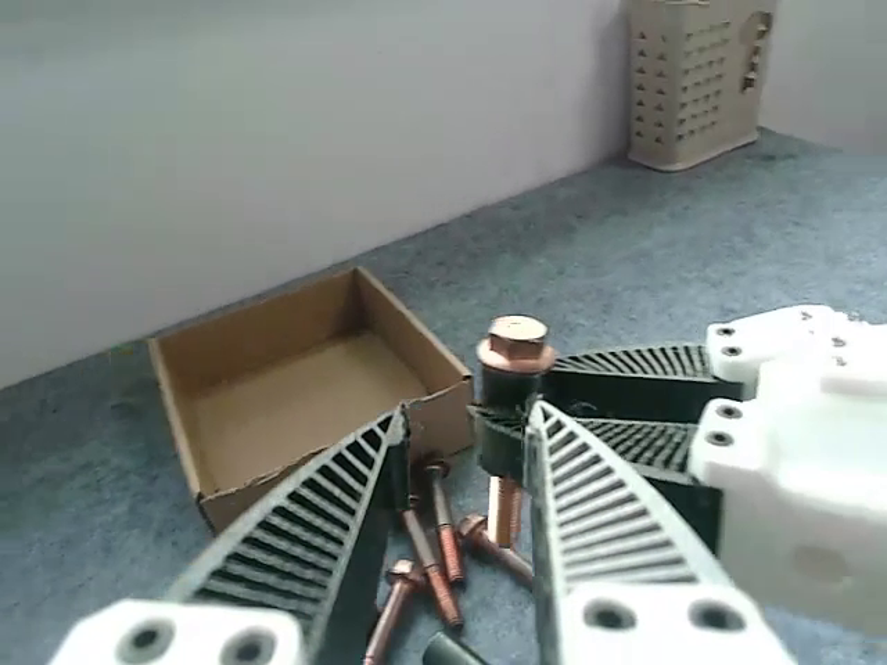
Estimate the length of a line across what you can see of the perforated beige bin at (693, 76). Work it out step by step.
Physical size: about 14.2 cm
Edges: (629, 85), (762, 85)
Size in pixels = 762 - 629 = 133 px
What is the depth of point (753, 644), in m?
0.067
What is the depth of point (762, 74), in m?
0.640
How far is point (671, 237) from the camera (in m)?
0.537
